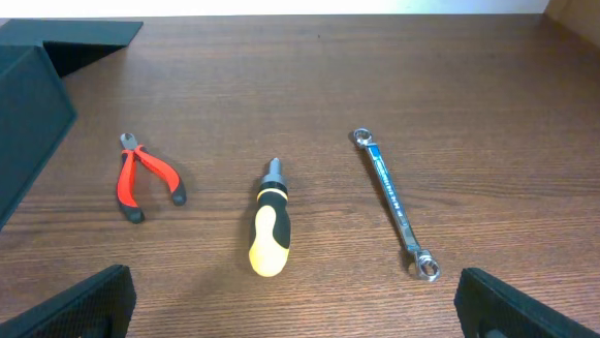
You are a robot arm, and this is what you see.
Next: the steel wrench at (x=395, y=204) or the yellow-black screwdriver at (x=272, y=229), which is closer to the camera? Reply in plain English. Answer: Of the steel wrench at (x=395, y=204) and the yellow-black screwdriver at (x=272, y=229), the one in front from the camera's view is the yellow-black screwdriver.
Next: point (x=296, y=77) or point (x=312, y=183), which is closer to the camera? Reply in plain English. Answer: Of point (x=296, y=77) and point (x=312, y=183), the one in front from the camera's view is point (x=312, y=183).
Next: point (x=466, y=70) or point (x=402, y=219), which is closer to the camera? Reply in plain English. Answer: Of point (x=466, y=70) and point (x=402, y=219), the one in front from the camera's view is point (x=402, y=219).
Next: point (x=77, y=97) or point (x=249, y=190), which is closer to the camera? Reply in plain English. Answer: Of point (x=77, y=97) and point (x=249, y=190), the one in front from the camera's view is point (x=249, y=190).
